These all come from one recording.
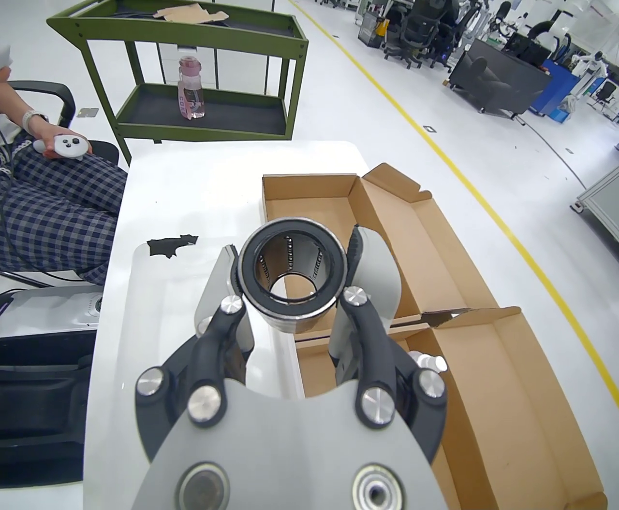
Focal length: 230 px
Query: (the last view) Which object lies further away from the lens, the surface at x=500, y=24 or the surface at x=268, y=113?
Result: surface at x=500, y=24
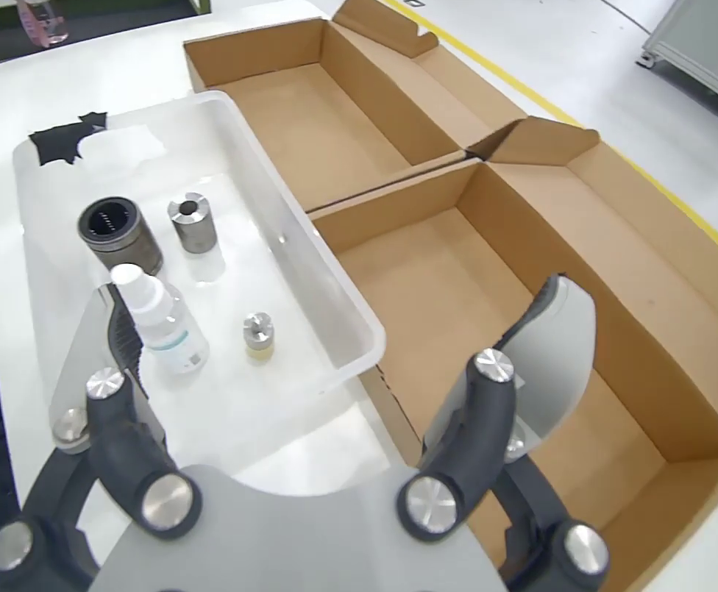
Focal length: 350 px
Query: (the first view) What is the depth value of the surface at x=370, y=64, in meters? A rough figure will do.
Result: 2.9
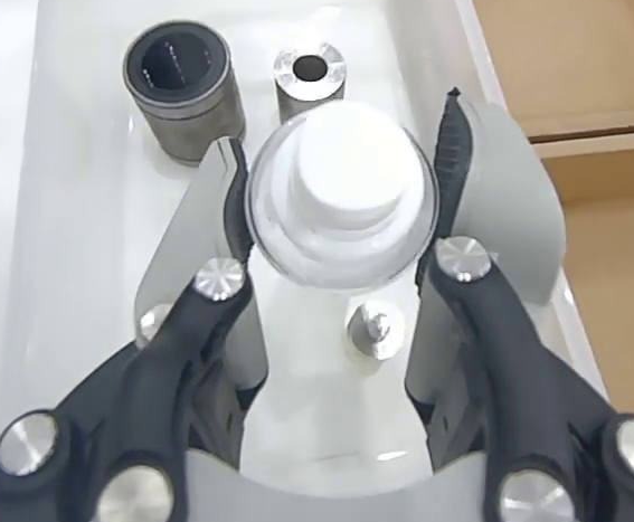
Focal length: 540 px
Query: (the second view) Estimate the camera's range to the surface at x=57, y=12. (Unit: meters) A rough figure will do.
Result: 0.7
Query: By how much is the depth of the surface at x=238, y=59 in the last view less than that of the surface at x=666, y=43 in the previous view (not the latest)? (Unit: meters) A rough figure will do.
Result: 1.6
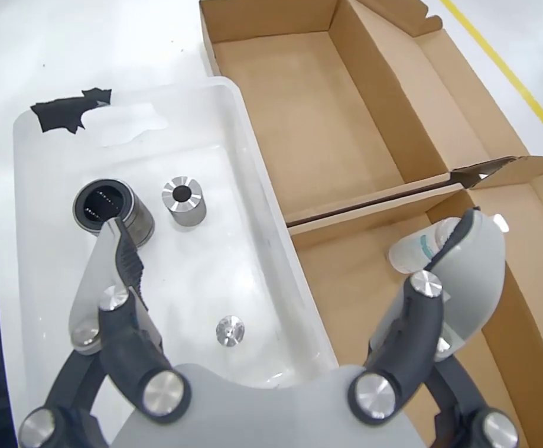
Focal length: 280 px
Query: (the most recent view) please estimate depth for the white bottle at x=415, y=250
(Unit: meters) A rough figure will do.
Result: 0.3
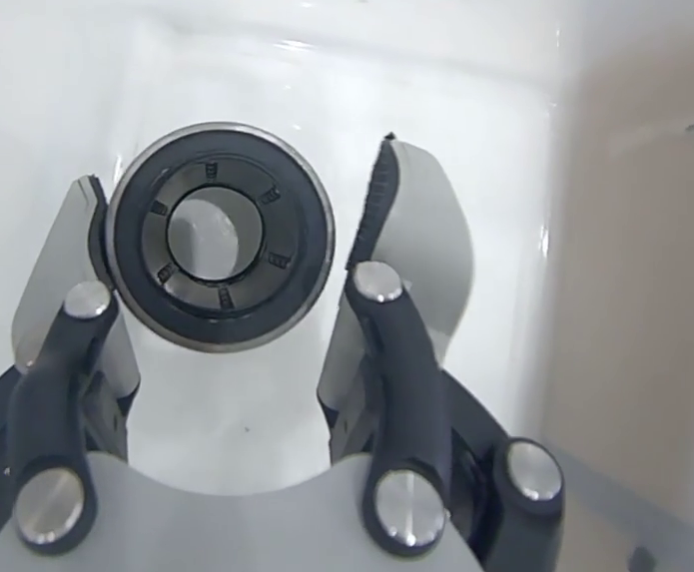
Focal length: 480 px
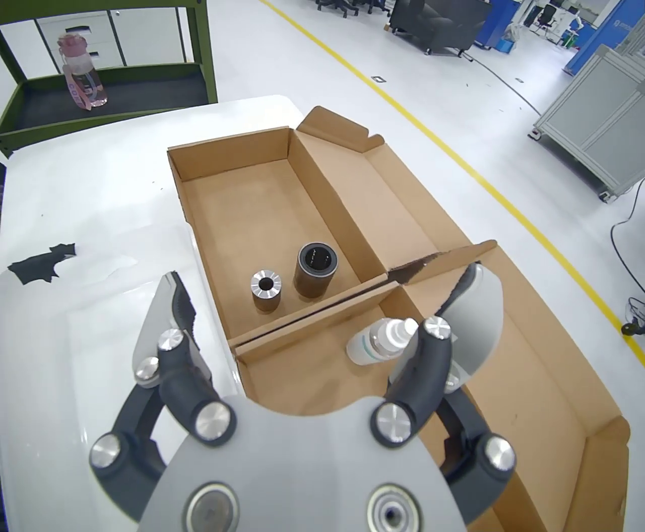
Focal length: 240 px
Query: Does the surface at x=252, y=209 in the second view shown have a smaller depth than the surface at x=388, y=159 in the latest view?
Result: yep
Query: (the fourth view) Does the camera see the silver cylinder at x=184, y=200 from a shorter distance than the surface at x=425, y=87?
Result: yep
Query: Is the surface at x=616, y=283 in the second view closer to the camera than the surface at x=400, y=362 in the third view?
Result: nope
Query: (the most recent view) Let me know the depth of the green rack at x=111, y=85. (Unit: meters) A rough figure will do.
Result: 0.8
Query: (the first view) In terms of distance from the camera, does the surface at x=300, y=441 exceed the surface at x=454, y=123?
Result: nope
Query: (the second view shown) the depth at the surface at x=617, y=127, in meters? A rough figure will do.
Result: 1.7
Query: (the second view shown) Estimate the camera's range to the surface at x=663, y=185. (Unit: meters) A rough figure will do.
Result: 1.6
